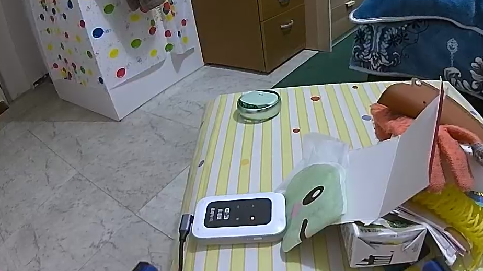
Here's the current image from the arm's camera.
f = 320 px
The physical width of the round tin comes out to 7 cm.
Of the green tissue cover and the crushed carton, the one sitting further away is the green tissue cover.
